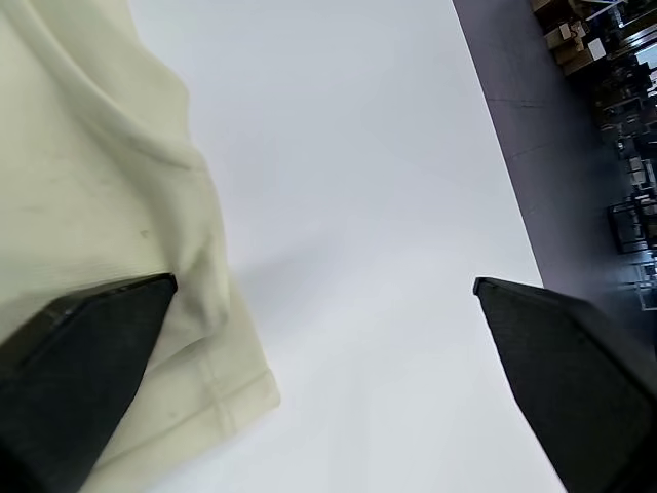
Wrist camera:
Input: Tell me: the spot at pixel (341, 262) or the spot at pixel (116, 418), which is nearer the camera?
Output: the spot at pixel (116, 418)
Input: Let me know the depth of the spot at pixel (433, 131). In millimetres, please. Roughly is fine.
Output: 216 mm
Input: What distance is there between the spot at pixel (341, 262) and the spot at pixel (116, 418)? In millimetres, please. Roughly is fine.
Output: 97 mm
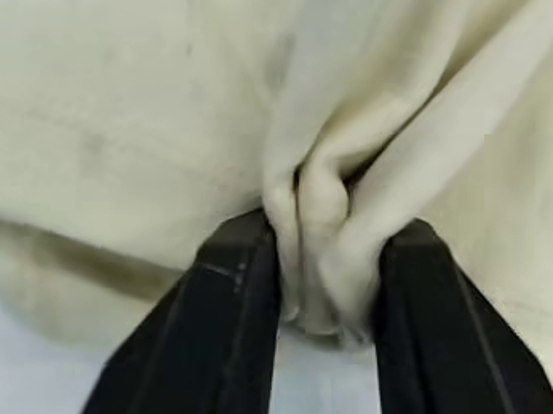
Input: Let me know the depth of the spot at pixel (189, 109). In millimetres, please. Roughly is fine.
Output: 90 mm
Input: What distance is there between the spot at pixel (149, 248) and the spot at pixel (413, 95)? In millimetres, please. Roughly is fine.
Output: 54 mm
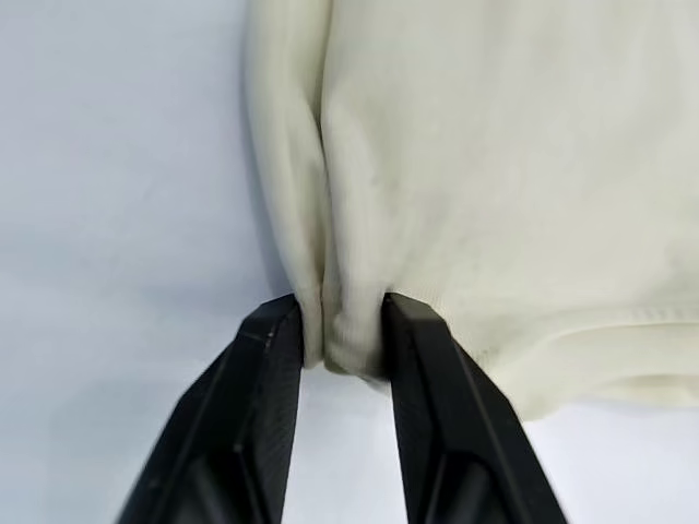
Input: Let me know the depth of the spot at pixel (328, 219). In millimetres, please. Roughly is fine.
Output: 85 mm
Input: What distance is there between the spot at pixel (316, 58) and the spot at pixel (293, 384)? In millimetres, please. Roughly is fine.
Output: 78 mm
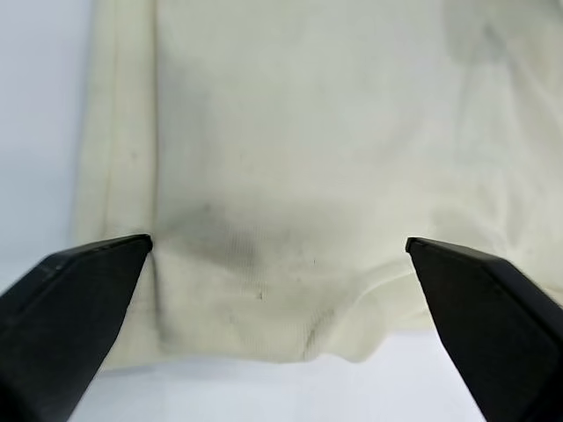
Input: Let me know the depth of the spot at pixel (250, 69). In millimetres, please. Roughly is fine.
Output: 112 mm
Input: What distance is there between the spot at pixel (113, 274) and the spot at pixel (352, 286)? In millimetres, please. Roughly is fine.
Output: 91 mm
